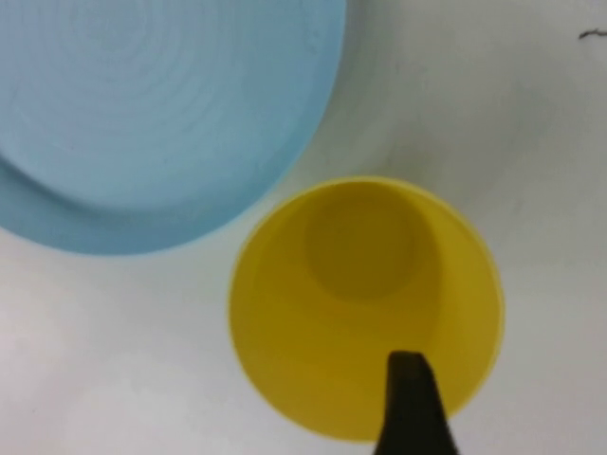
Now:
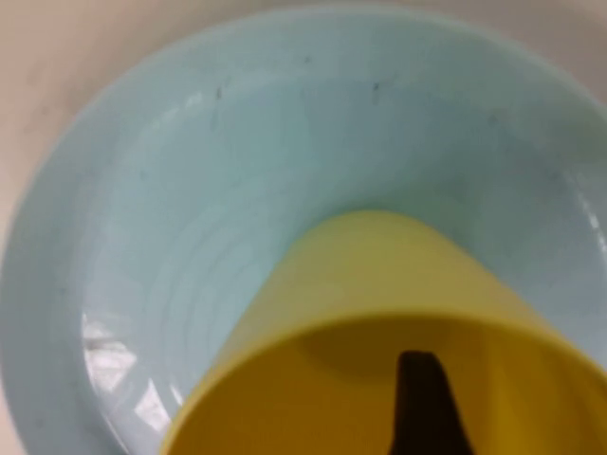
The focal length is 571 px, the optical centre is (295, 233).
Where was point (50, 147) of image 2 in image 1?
out of view
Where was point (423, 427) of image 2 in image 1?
on the gripper
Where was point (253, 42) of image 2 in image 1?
out of view
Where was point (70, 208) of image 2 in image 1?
out of view
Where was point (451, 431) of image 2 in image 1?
on the gripper
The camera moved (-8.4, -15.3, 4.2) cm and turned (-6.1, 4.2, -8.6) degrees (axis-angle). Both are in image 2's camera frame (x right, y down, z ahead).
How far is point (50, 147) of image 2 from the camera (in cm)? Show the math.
In image 1: out of view, so can't triangulate
Depth by eye ~ 19.4 cm
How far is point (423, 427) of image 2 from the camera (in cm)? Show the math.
In image 1: it moves with the camera, so can't triangulate
Depth by eye ~ 8.5 cm
